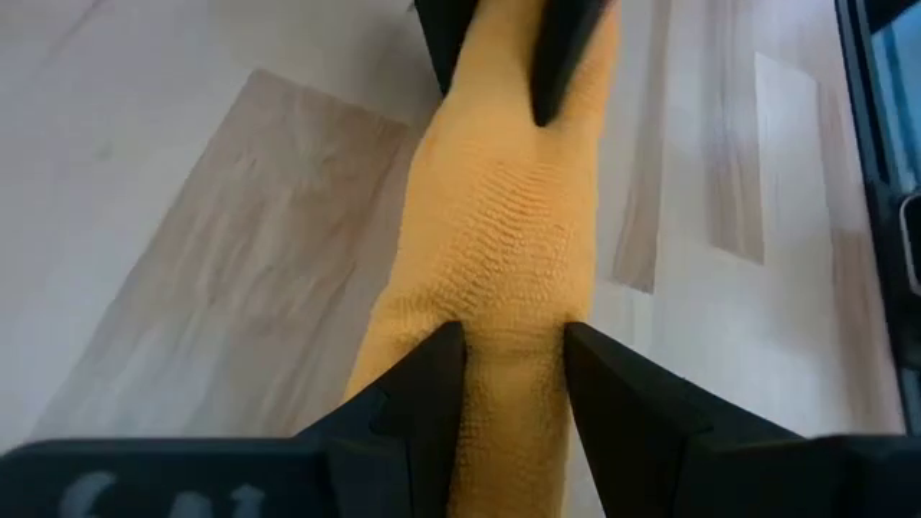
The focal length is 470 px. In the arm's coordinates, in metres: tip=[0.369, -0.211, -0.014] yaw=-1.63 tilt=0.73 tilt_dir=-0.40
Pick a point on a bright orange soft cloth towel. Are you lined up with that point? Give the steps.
Bright orange soft cloth towel: at (494, 266)
Going straight down, the gripper lands at: (507, 344)
Error right in the picture ≈ -0.005 m
Error up in the picture ≈ 0.017 m
Picture right, in the arm's axes = (cos(yaw), sin(yaw)) = (cos(-1.63), sin(-1.63)) = (-0.059, -0.998)
Picture up, in the arm's axes = (-sin(yaw), cos(yaw)) = (0.998, -0.059)
Move = error right × picture right + error up × picture up = -0.005 × (-0.059, -0.998) + 0.017 × (0.998, -0.059) = (0.017, 0.004) m
Goal = tip + move = (0.369, -0.211) + (0.017, 0.004) = (0.386, -0.207) m
Distance to move = √(0.017² + 0.004²) = 0.017 m
Lined up (within 0.02 m)? 0.017 < 0.02, so yes
